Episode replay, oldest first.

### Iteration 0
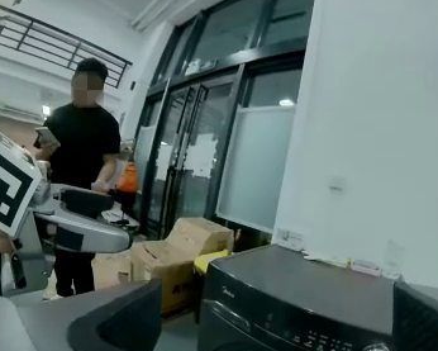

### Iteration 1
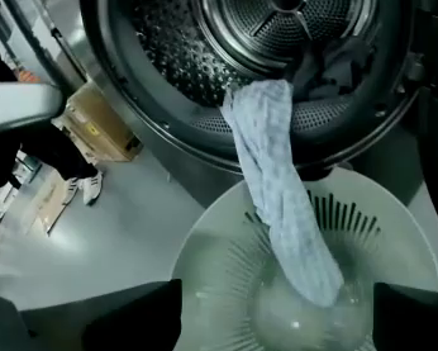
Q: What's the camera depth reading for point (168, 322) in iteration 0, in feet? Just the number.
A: 4.0
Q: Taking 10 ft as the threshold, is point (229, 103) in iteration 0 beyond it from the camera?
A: no
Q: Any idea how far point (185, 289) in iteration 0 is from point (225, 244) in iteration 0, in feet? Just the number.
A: 1.6
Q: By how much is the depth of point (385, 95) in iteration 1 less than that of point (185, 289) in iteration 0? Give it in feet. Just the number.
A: 3.9
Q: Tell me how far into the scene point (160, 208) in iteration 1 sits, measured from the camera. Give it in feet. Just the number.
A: 2.7
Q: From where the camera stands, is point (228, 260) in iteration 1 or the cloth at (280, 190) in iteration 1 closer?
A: cloth at (280, 190) in iteration 1
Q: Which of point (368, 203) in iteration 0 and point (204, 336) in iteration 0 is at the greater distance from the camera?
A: point (368, 203) in iteration 0
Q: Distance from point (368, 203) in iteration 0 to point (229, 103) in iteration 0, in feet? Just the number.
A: 5.9
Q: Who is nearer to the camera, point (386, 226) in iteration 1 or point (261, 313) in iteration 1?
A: point (386, 226) in iteration 1
